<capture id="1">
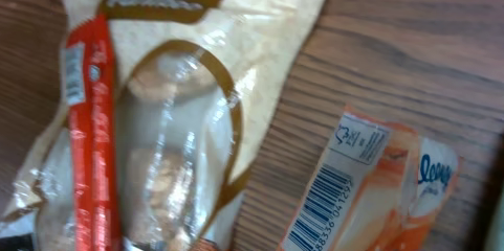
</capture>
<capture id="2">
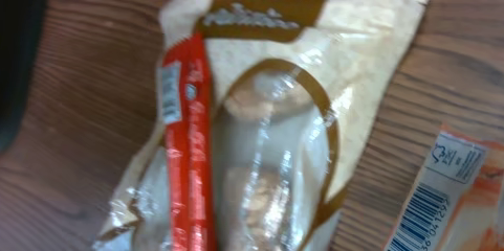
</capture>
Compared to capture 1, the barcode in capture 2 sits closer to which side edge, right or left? right
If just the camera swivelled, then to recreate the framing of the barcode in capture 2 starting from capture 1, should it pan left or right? left
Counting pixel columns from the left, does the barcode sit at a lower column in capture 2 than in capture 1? no
